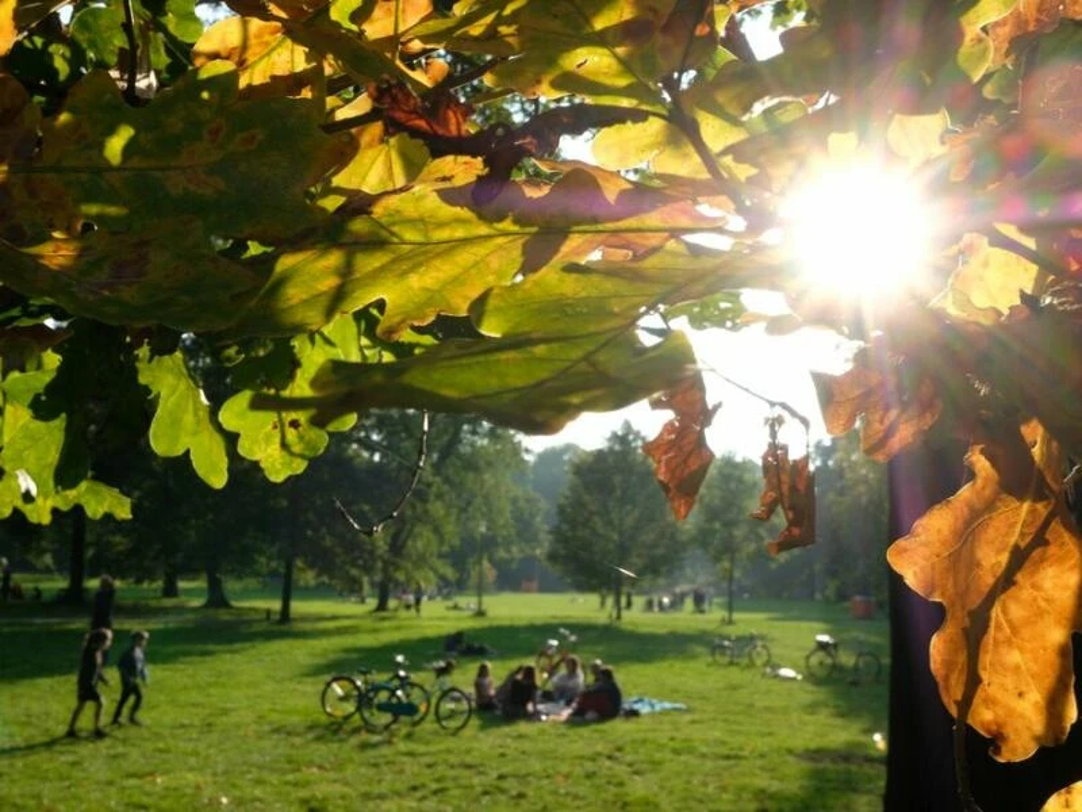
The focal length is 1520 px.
**Question:** distance from the autumn leaf near <503, 379> to the green leaf near <461, 246>?
Options: 3.8 cm | 14.8 cm | 7.5 cm
**Answer:** 3.8 cm

